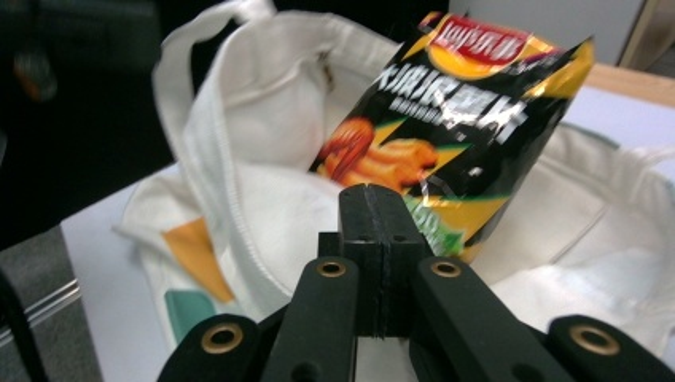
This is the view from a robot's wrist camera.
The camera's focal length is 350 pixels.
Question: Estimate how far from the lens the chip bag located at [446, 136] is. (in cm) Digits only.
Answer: 20.1

